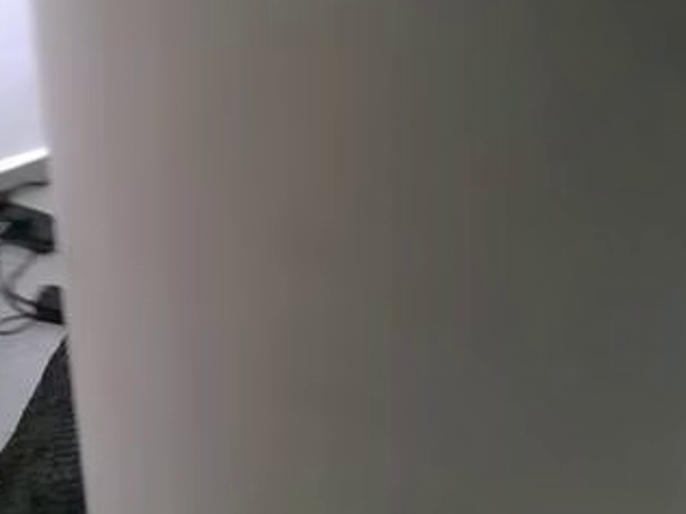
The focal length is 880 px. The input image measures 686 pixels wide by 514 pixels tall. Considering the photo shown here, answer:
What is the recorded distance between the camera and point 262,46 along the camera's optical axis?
45mm

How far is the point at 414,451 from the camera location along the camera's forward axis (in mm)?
50

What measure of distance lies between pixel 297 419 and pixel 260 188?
1.4 centimetres

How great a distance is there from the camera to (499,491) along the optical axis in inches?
2.01

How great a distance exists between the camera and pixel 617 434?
0.164 ft

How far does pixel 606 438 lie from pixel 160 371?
1.02 inches

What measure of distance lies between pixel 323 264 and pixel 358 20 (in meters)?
0.013

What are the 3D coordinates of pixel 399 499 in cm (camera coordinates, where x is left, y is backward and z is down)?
(-0.3, -5.1, 1.4)

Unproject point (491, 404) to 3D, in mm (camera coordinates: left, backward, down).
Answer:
(-8, -49, 8)

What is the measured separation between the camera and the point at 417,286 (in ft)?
0.155

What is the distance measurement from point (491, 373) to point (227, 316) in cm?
1.5

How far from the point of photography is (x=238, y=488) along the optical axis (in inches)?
2.09

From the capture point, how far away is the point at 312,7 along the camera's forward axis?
4.4 centimetres

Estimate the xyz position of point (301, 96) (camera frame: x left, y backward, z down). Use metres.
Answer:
(0.002, -0.045, -0.008)

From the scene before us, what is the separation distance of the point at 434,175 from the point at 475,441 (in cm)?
1.5

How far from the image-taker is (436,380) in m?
0.049

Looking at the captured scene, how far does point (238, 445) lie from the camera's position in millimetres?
52

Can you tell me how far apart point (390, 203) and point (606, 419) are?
0.056 ft
